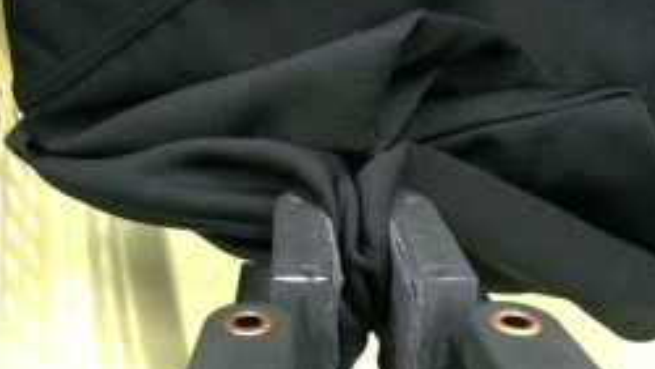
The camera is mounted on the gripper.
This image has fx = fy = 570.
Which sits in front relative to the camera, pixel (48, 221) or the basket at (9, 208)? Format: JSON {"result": "basket at (9, 208)"}
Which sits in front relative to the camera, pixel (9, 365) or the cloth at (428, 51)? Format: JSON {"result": "cloth at (428, 51)"}
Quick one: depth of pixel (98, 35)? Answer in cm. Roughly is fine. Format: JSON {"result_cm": 11}
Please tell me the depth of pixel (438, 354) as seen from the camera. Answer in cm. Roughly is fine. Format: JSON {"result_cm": 8}
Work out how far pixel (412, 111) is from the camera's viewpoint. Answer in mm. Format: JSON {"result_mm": 110}
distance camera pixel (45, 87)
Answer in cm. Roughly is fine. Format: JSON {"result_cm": 11}
